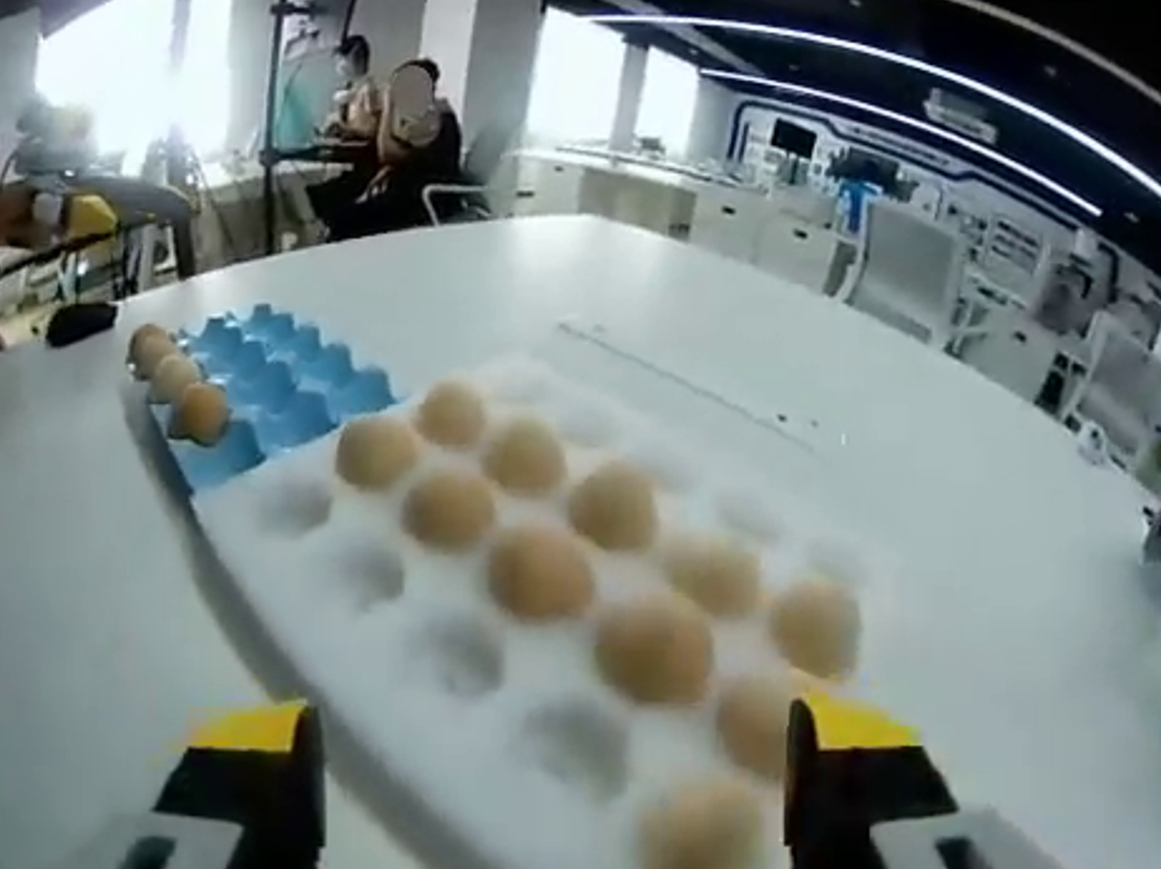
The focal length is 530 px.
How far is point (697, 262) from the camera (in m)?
0.86
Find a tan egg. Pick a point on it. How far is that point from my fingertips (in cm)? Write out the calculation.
Where the fingertips would meet: pixel (599, 675), depth ≈ 12.8 cm
Tan egg: pixel (539, 576), depth ≈ 19.4 cm
Forward = object depth − fingertip depth = 19.4 − 12.8 = 6.6 cm
Right of the fingertips ≈ -1.8 cm
Down from the fingertips ≈ -1.2 cm
Straight-line distance = √(forward² + right² + down²) = √(6.6² + (-1.8)² + (-1.2)²) = 6.9 cm
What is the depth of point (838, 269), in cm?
219.2
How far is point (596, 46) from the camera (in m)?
4.66
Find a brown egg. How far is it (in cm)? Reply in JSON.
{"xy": [657, 646], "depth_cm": 16.9}
